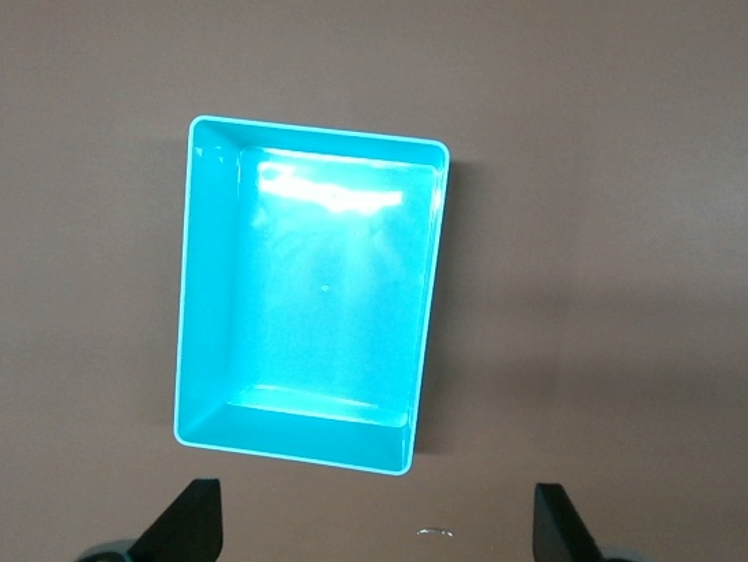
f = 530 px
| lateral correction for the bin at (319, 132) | left |
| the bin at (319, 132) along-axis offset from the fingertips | 33.1 cm |
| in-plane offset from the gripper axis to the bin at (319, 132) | left: 7.4 cm, up: 19.5 cm |
